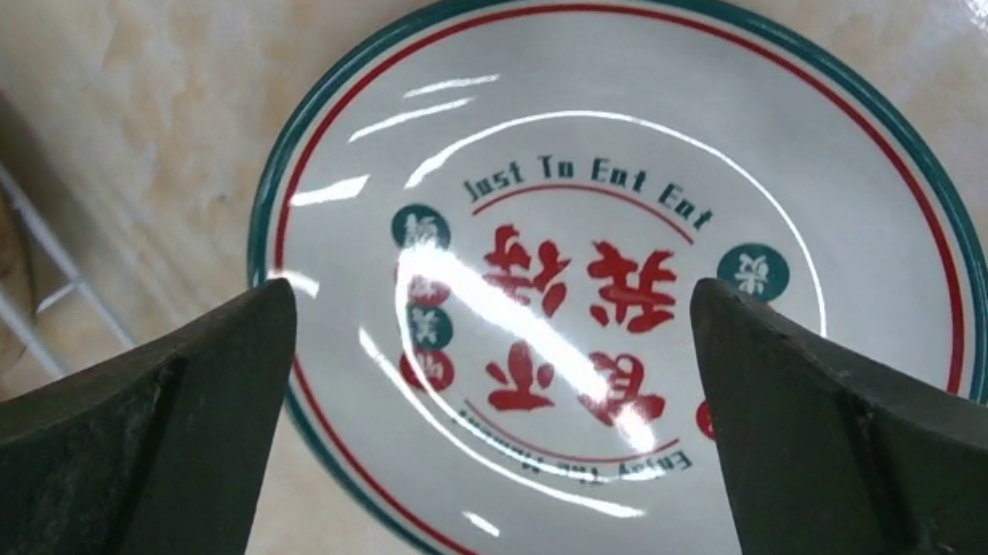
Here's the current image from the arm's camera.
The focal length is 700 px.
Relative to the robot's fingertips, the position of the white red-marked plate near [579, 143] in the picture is higher.
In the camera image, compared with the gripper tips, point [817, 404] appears lower.
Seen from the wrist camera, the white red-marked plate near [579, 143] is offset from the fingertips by 2.3 cm right.
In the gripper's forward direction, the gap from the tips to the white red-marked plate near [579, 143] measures 5.2 cm.
